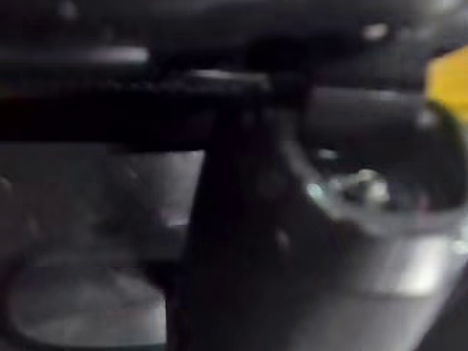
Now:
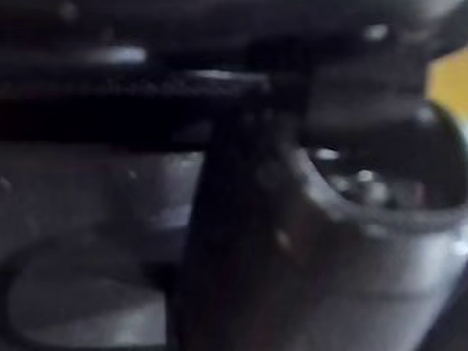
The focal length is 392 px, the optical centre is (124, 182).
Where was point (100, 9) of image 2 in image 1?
on the gripper
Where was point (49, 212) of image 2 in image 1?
moved
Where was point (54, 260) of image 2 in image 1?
moved
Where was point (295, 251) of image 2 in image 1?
on the gripper
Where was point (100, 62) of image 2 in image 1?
on the gripper
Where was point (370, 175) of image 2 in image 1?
on the gripper
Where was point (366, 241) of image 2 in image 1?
on the gripper
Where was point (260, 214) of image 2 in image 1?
on the gripper
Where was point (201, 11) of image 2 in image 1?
on the gripper
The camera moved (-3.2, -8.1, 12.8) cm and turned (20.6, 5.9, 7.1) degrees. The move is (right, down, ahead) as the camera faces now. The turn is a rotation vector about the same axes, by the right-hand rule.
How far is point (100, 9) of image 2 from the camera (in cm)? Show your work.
Same point in image 1: it moves with the camera, so can't triangulate
Depth by eye ≈ 4.7 cm
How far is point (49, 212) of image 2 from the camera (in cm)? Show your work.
Same point in image 1: it moved, so can't triangulate
Depth by eye ≈ 10.4 cm
